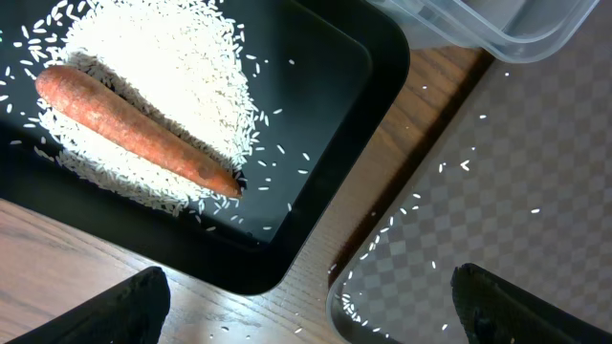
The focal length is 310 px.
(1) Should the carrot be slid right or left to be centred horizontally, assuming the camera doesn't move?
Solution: right
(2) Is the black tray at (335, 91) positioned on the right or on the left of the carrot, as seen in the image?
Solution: right
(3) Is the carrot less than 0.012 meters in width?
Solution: no
